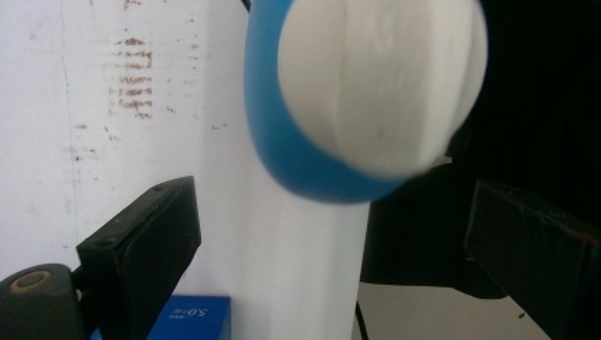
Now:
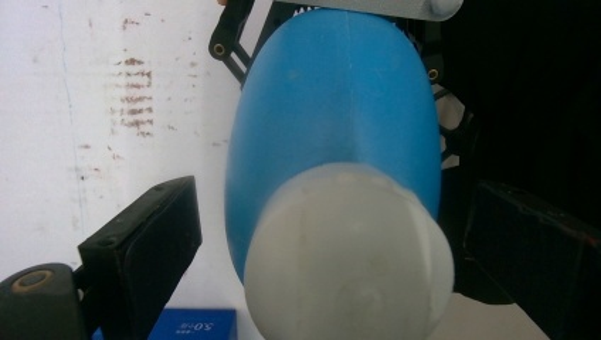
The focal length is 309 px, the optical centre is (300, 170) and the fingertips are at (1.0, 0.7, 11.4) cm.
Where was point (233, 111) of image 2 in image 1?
[237, 91]
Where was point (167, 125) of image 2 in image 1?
[166, 107]
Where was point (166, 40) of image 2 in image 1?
[168, 21]
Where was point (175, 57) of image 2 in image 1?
[176, 38]
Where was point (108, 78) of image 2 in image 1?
[107, 57]
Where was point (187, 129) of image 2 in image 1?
[186, 112]
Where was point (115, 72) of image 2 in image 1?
[115, 52]
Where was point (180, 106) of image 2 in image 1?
[180, 89]
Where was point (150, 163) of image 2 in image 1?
[148, 145]
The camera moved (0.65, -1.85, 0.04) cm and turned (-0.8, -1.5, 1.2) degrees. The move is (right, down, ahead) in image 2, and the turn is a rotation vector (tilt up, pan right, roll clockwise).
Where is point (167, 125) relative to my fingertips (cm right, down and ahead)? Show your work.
Match in image 1: (166, 107)
Lens distortion: small
With the camera's turn undone = (166, 107) rotated by (0.8, 1.5, -1.2) degrees = (174, 106)
Parallax in y = 106 - 125 = -19 px
Pixels from centre = 106 - 170 = -64 px
Depth = (focal length * move down - pixels from centre * move ahead) / parallax = (309 * (-1.85) - (-64) * 0.04) / (-19) = (-571.65 - (-2.56)) / (-19) = -569.09 / (-19) = 30.0 cm
Right of the camera = (x - centre x) * depth / focal length = (167 - 300) * 30.0 / 309 = -12.9 cm
Down from the camera = (y - centre y) * depth / focal length = (125 - 170) * 30.0 / 309 = -4.4 cm
Offset = (right, down, depth) - fingertips = (-12.9, -4.4, 30.0) - (1.0, 0.7, 11.4) = (-13.9, -5.1, 18.6) cm
If I closed now, would that point be between the fingertips? no
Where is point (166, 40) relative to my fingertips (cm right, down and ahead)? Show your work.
Match in image 1: (168, 21)
Lens distortion: small
With the camera's turn undone = (168, 21) rotated by (0.8, 1.5, -1.2) degrees = (174, 20)
Parallax in y = 20 - 40 = -20 px
Pixels from centre = 20 - 170 = -150 px
Depth = (focal length * move down - pixels from centre * move ahead) / parallax = (309 * (-1.85) - (-150) * 0.04) / (-20) = (-571.65 - (-6)) / (-20) = -565.65 / (-20) = 28.3 cm
Right of the camera: about -12.4 cm
Down from the camera: about -12.1 cm
Offset = (right, down, depth) - fingertips = (-12.4, -12.1, 28.3) - (1.0, 0.7, 11.4) = (-13.4, -12.8, 16.9) cm
If I closed now, would that point be between the fingertips? no
